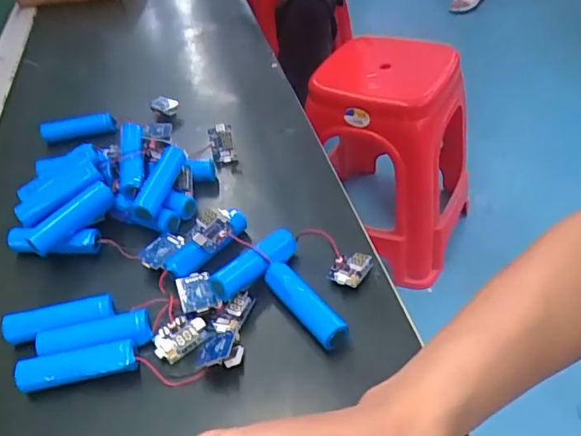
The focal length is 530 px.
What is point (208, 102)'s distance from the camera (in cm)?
89.2

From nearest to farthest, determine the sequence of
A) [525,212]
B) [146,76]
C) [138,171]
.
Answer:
[138,171]
[146,76]
[525,212]

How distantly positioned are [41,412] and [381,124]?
0.853 metres

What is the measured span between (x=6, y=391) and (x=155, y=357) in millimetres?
89

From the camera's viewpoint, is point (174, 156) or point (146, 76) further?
point (146, 76)

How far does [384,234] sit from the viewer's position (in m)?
1.177

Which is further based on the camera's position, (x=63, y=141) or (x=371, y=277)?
(x=63, y=141)

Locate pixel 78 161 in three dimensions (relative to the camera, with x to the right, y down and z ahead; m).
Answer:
(-0.162, -0.043, 0.411)

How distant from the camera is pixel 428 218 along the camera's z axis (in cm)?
119.5

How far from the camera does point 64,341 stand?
32.2 centimetres

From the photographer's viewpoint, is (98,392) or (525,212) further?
(525,212)

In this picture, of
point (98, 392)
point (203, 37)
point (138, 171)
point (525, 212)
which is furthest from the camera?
point (525, 212)

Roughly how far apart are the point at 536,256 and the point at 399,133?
756 millimetres

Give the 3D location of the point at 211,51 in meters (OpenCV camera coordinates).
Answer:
(-0.108, -0.228, 0.734)

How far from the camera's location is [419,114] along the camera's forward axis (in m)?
1.048

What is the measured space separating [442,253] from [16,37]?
3.125ft

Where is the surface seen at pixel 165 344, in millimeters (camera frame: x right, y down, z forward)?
(-75, 76, 321)

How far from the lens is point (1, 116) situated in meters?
0.568

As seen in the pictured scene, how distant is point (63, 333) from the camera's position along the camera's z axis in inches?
12.82

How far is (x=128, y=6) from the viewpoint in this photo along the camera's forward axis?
0.805 m

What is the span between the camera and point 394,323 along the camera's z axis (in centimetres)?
32.7

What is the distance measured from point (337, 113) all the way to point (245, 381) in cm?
83.3

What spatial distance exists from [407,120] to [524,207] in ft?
2.924
